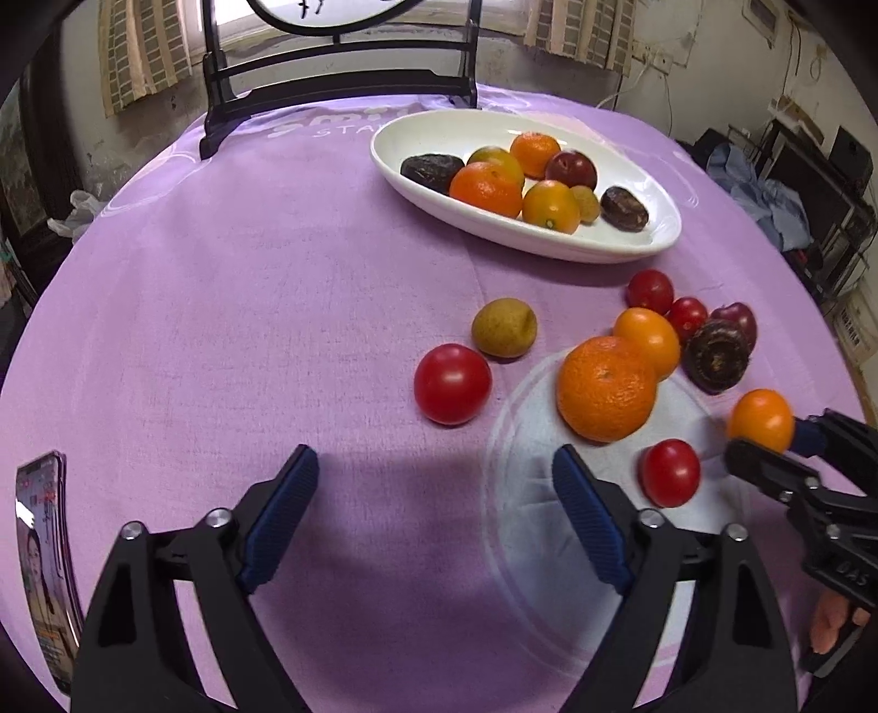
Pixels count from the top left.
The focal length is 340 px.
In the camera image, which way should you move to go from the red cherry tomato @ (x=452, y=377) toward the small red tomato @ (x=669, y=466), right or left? right
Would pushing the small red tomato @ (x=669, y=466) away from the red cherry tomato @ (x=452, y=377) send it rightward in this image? yes
